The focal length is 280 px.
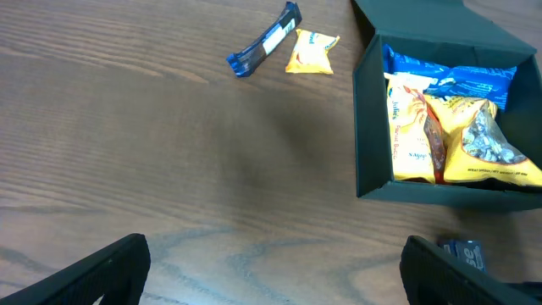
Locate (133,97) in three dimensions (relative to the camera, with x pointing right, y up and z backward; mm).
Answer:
(-179, 71, -351)

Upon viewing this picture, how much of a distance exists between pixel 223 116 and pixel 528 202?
353 mm

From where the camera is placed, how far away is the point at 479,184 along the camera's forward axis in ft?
1.006

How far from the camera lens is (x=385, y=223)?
32.3 centimetres

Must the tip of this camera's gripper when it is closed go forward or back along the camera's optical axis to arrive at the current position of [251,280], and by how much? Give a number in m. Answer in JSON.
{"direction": "forward", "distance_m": 0.195}

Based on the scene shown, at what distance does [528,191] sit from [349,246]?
0.207 metres

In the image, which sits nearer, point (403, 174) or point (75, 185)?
point (403, 174)

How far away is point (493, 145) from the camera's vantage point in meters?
0.307

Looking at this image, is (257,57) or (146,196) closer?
(146,196)

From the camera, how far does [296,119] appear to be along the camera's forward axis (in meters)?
0.359

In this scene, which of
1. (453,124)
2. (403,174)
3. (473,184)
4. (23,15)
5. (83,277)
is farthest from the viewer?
(23,15)

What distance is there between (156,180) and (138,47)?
7.65 inches

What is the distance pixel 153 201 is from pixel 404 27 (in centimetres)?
35.9

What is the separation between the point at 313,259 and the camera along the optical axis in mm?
302

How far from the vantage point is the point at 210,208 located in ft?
1.023

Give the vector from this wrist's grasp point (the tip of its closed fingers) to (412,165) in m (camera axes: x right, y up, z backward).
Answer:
(0.141, 0.021, -0.182)

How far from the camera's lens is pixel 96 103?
0.344 m

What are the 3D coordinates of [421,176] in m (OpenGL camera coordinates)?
(0.150, -0.024, -0.278)

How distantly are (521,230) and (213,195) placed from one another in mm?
375

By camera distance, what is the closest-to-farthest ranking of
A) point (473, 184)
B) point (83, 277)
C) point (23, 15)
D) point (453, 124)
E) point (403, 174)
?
point (83, 277), point (403, 174), point (473, 184), point (453, 124), point (23, 15)

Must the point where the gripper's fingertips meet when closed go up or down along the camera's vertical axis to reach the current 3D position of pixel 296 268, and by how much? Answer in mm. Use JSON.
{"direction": "down", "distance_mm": 92}

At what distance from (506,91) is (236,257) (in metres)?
0.385

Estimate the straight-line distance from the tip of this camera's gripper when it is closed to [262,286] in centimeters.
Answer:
22.1

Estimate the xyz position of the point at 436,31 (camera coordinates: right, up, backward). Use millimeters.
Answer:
(198, 147, -331)

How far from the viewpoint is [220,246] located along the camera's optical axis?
0.299 meters

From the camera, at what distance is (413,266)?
0.087 m

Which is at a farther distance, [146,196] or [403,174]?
[146,196]
